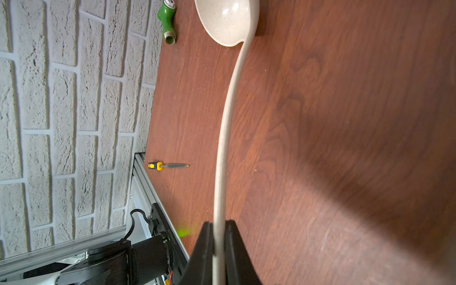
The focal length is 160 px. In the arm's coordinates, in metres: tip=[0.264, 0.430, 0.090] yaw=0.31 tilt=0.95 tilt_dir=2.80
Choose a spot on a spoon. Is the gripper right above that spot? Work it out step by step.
Spoon: at (228, 18)
Where the gripper would land: (284, 204)
Error right in the picture ≈ -0.062 m
Error up in the picture ≈ 0.194 m
Picture right, in the arm's axes = (cos(yaw), sin(yaw)) = (cos(0.31), sin(0.31)) = (0.952, 0.305)
Picture up, in the arm's axes = (-sin(yaw), cos(yaw)) = (-0.305, 0.952)
Move = error right × picture right + error up × picture up = -0.062 × (0.952, 0.305) + 0.194 × (-0.305, 0.952) = (-0.118, 0.166) m
Goal = tip + move = (0.264, 0.430) + (-0.118, 0.166) = (0.146, 0.596) m
Length of the move = √((-0.118)² + 0.166²) = 0.204 m
Lined up (within 0.02 m)? 0.204 ≥ 0.02, so no
